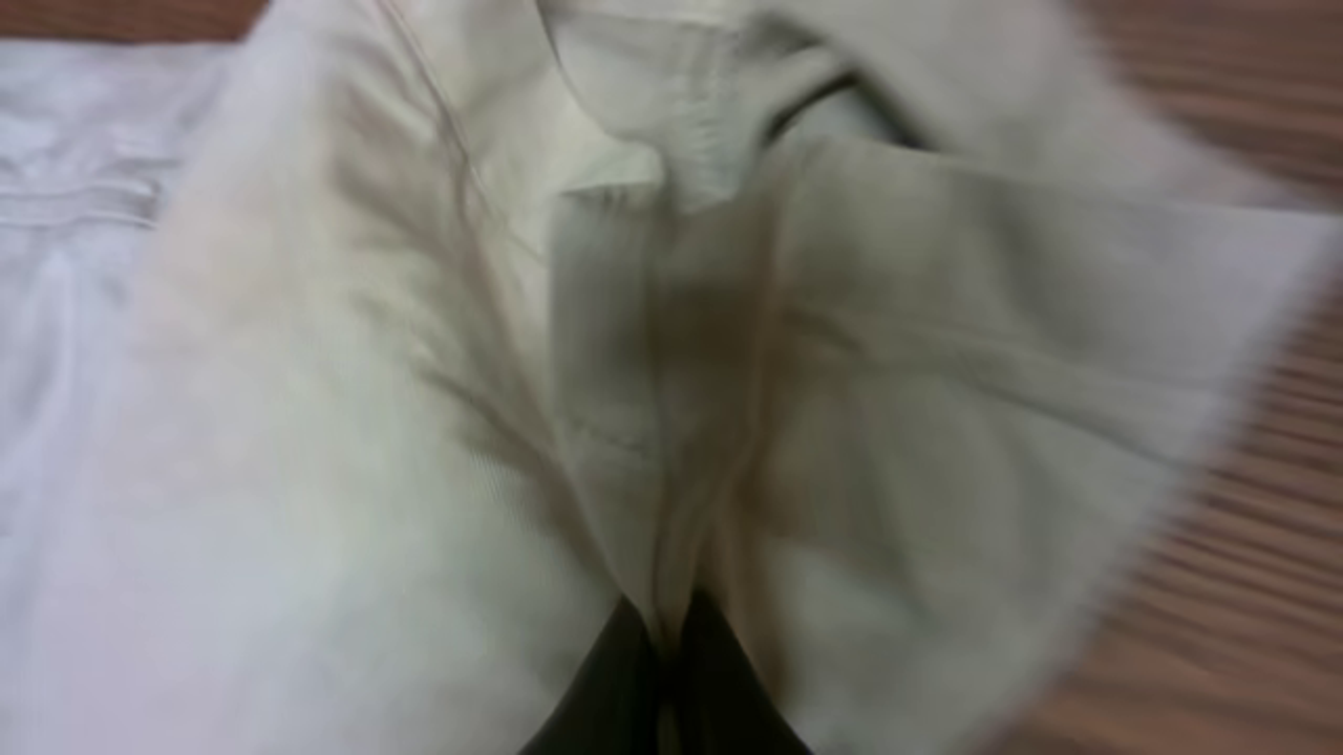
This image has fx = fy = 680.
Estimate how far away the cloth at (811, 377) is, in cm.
15.0
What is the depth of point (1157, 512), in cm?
12.5
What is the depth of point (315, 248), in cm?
16.0
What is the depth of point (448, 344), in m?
0.15
